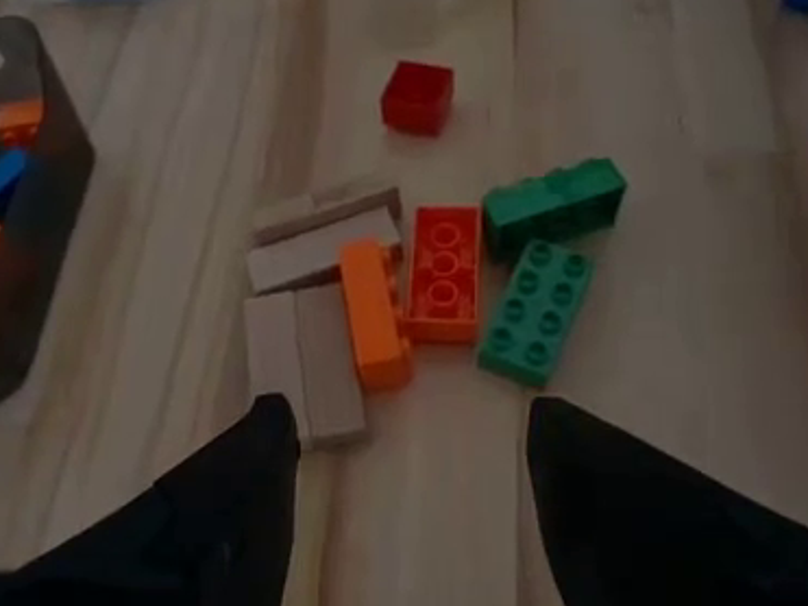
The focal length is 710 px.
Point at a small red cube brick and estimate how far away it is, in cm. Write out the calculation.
Position in the image: (419, 92)
Edges: (411, 134), (423, 63)
Size in the image = sqrt((423 - 411)**2 + (134 - 63)**2) = 72 px
Actual size ~ 3.9 cm
Distance from the camera = focal length * actual size / size in the image = 710 * 3.9 / 72 = 38.5 cm
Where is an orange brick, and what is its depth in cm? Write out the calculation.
Position in the image: (364, 262)
Edges: (362, 240), (388, 388)
Size in the image = sqrt((388 - 362)**2 + (388 - 240)**2) = 150 px
Actual size ~ 6.9 cm
Distance from the camera = focal length * actual size / size in the image = 710 * 6.9 / 150 = 32.7 cm
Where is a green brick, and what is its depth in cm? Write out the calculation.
Position in the image: (534, 317)
Edges: (501, 299), (570, 327)
Size in the image = sqrt((570 - 501)**2 + (327 - 299)**2) = 74 px
Actual size ~ 3.2 cm
Distance from the camera = focal length * actual size / size in the image = 710 * 3.2 / 74 = 30.7 cm
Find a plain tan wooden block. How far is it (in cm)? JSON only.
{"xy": [336, 406], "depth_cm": 30.9}
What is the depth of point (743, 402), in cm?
29.9
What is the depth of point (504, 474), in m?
0.299
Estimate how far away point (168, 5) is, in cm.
48.5
